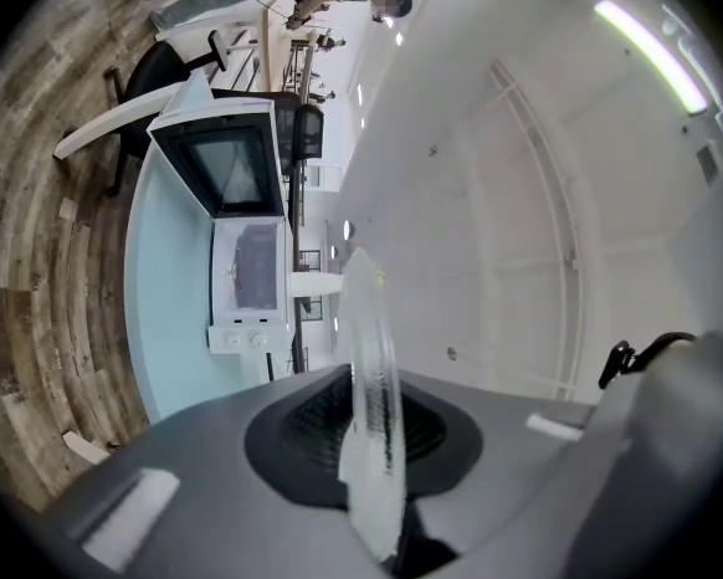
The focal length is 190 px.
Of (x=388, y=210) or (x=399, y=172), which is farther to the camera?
(x=388, y=210)

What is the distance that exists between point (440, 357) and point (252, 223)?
3.747m

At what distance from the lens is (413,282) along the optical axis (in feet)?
13.463

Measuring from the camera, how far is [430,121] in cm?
238.0

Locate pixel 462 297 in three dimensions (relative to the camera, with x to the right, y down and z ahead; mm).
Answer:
(1683, 148, 2918)

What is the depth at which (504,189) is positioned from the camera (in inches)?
78.03

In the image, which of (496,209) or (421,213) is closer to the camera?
(496,209)

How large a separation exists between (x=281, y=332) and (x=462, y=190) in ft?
10.944

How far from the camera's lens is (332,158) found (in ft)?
16.274

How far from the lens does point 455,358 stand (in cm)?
301.7

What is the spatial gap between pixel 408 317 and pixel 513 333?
7.934 ft

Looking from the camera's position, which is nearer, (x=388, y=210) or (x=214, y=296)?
(x=214, y=296)

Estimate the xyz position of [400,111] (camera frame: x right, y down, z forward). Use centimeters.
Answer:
(74.8, -321.3, 252.6)

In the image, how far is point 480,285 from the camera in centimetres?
258.7

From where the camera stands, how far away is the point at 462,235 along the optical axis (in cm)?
280.9

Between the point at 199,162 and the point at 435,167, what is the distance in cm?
365.5

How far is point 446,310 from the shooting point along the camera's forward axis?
3.261 metres

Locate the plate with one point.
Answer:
[368, 384]
